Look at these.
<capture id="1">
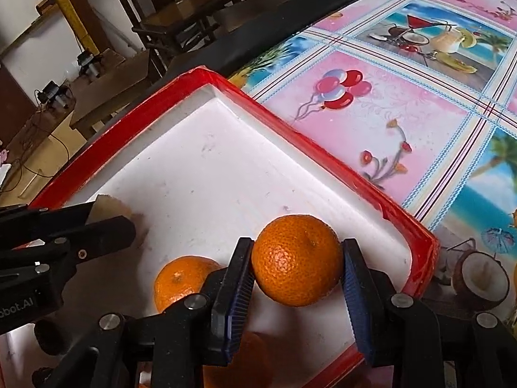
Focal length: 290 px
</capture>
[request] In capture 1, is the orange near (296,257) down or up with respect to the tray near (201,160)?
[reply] down
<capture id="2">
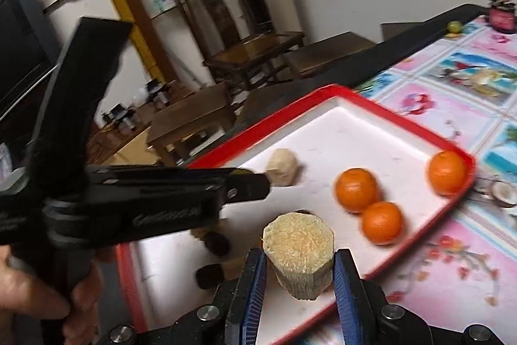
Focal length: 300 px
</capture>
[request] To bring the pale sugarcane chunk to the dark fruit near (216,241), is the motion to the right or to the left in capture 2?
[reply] left
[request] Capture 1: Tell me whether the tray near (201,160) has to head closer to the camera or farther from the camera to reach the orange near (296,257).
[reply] closer
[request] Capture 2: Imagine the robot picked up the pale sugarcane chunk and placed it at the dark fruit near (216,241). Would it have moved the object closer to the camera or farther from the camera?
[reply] farther
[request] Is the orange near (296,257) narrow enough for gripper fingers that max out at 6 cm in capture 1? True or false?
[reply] true
